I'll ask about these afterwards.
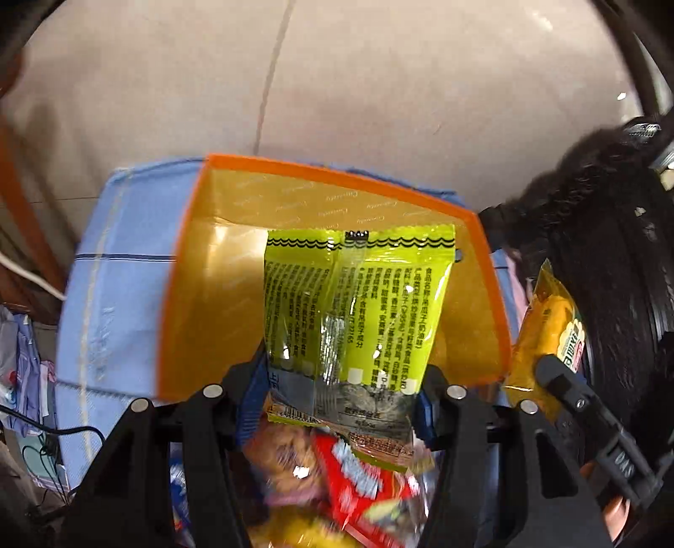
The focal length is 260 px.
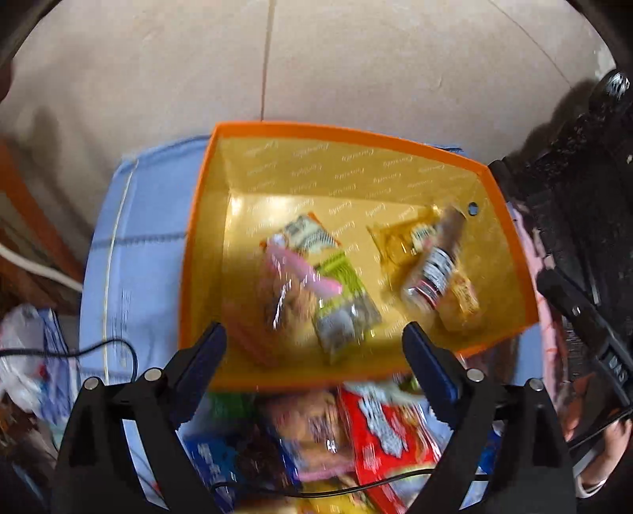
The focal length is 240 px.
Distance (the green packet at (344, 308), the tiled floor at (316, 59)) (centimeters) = 28.6
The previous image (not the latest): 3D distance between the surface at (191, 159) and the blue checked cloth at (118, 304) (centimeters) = 21.7
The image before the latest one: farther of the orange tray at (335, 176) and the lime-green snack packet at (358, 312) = orange tray
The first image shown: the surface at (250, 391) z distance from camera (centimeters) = 7.7
